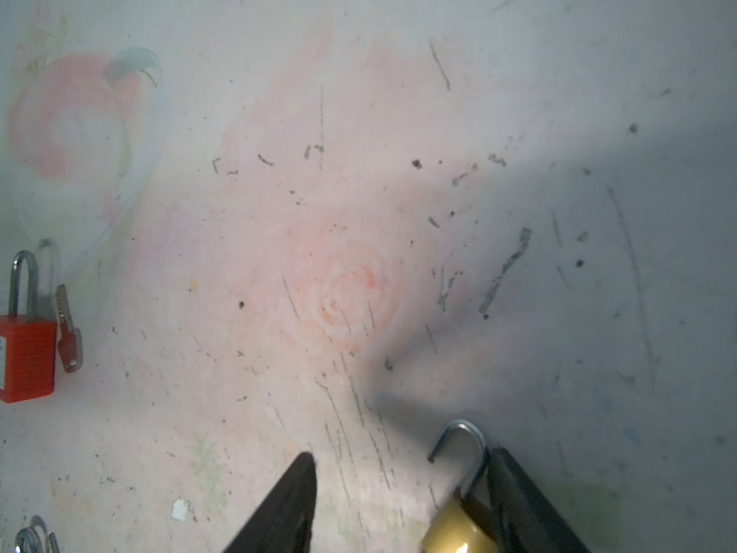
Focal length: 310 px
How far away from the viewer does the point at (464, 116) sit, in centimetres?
About 10.1 cm

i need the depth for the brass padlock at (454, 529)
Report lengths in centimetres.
About 9.2 cm

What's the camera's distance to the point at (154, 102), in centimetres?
About 18.0 cm

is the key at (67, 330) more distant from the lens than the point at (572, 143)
Yes

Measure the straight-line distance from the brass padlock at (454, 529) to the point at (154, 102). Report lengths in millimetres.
About 229 mm

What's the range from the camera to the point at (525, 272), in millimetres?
About 90 mm

